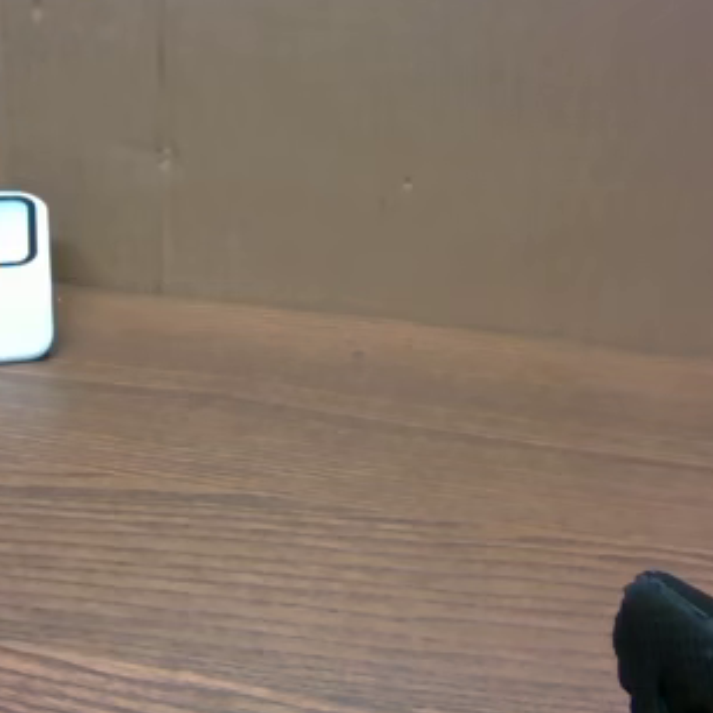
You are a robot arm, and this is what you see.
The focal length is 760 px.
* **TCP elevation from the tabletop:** 183 millimetres
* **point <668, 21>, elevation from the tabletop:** 241 millimetres
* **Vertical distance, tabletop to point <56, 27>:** 209 millimetres
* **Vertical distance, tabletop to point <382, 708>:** 0 millimetres
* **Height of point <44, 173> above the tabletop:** 95 millimetres
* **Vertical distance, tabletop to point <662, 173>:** 140 millimetres
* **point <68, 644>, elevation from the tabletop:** 0 millimetres
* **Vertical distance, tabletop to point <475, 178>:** 122 millimetres
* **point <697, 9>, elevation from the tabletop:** 250 millimetres
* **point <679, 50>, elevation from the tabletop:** 224 millimetres
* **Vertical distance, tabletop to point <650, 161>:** 147 millimetres
